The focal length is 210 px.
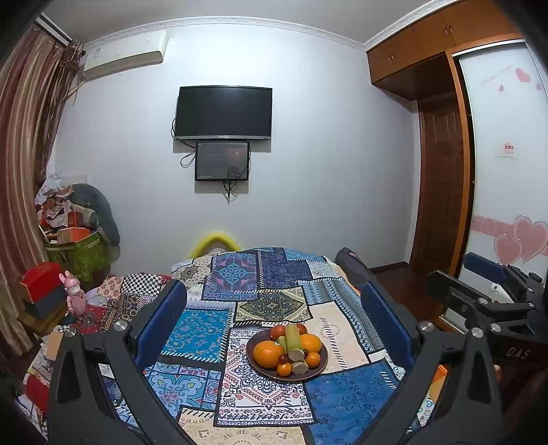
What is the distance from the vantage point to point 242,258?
0.877 meters

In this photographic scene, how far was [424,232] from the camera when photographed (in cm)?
189.0

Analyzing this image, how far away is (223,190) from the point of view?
5.107 ft

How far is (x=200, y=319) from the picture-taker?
574mm

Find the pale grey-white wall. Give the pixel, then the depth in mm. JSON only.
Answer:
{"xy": [308, 170], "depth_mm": 1684}

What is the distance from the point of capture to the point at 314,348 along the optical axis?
415 millimetres

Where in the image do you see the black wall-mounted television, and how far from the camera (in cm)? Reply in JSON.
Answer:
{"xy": [224, 113], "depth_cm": 137.1}

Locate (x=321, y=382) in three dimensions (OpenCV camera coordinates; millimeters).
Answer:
(98, 340, 338)

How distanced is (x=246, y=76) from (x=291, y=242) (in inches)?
57.13

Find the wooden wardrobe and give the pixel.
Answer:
[441,51]

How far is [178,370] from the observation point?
1.095 feet

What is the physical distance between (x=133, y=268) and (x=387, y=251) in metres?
2.537

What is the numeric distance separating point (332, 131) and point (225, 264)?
1442 millimetres

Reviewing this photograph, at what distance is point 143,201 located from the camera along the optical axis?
141.3 cm

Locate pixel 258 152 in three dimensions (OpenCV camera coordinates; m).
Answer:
(-0.128, -0.525, 1.560)

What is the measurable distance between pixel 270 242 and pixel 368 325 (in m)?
1.280

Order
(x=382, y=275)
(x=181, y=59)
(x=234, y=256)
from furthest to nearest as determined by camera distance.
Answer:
(x=382, y=275)
(x=181, y=59)
(x=234, y=256)

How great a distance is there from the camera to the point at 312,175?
170.0 centimetres

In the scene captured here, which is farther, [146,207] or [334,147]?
[334,147]
